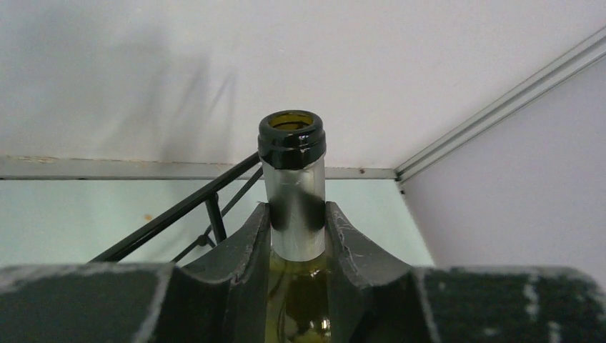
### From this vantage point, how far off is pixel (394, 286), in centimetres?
Somewhere near 4.1 centimetres.

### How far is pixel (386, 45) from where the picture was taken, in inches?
Depth: 12.2 inches.

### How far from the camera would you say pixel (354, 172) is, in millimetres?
It's 573 millimetres away.

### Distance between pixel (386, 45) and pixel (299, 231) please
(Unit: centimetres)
25.0 centimetres or so.

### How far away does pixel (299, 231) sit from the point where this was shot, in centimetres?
About 13.4 centimetres from the camera.

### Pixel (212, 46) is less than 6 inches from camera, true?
no

